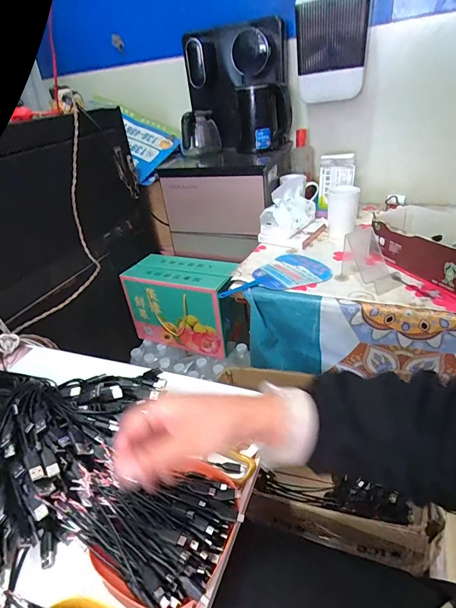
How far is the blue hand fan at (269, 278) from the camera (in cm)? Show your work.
Endpoints: (218, 293), (331, 270)
Actual size ~ 26.0 cm
Size in pixels = sqrt((331 - 218)**2 + (293 - 270)**2) = 115 px
Focal length ~ 350 px
Depth = focal length * actual size / size in pixels = 350 * 26.0 / 115 = 79.1 cm
